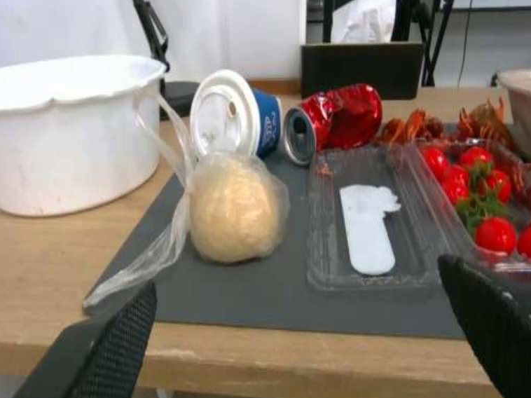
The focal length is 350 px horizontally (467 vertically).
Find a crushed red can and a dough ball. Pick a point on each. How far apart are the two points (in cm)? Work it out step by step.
Crushed red can: at (340, 117), depth ≈ 42.5 cm
Dough ball: at (235, 209), depth ≈ 26.8 cm
Difference across the image ≈ 15.3 cm
Depth difference = 42.5 − 26.8 = 15.7 cm
Distance = √(difference across the image² + depth difference²) = √(15.3² + 15.7²) = 21.9 cm
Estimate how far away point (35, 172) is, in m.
0.326
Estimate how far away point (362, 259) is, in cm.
27.4
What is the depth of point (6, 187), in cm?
33.6
